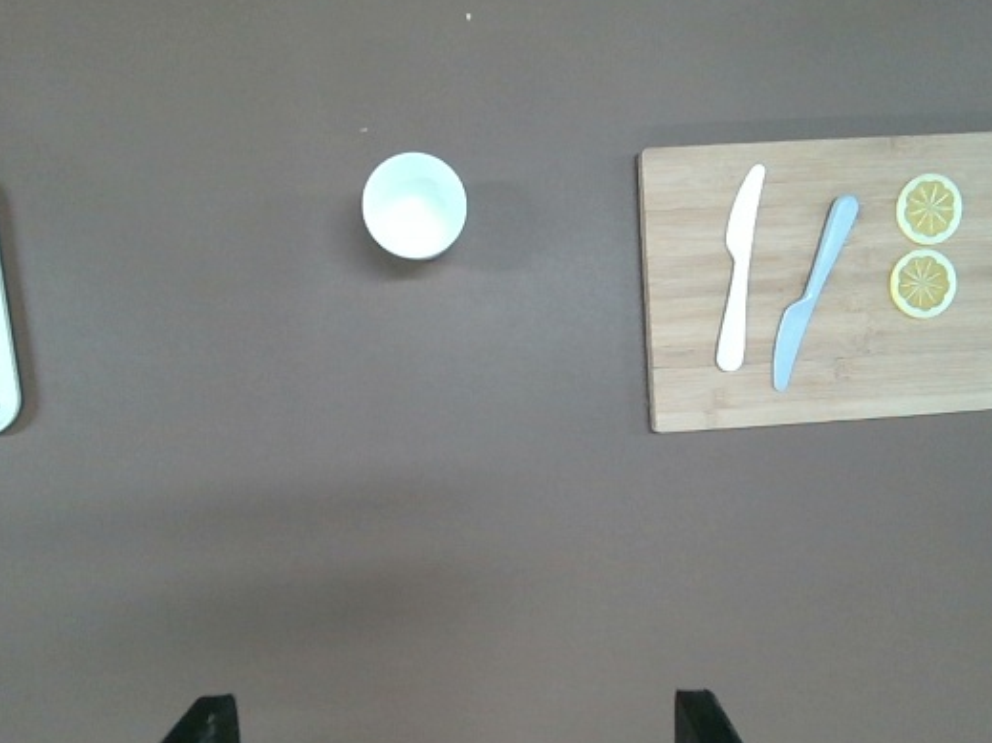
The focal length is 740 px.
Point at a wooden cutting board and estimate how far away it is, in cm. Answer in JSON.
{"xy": [872, 361], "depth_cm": 64.0}
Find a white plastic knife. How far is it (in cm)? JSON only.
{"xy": [740, 232], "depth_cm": 62.1}
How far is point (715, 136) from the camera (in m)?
0.629
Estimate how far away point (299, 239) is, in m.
0.620
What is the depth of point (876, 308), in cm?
63.4
